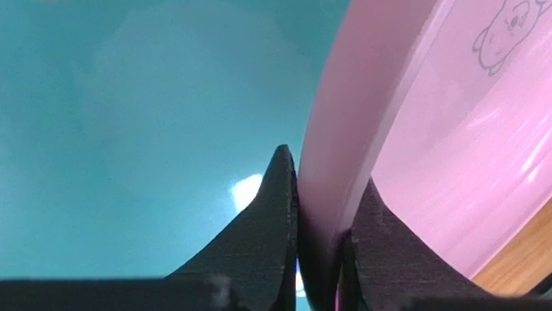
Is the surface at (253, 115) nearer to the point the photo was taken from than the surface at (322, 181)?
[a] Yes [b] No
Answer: b
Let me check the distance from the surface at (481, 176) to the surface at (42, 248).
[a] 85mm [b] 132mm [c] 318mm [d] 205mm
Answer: d
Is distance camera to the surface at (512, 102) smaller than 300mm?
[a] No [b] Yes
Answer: b
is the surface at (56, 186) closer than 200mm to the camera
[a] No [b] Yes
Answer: a
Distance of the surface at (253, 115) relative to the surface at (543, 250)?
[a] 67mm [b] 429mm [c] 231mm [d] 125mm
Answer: c
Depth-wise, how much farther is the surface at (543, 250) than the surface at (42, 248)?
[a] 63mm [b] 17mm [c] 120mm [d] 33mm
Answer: c
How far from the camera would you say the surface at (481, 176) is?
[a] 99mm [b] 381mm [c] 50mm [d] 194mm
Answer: d
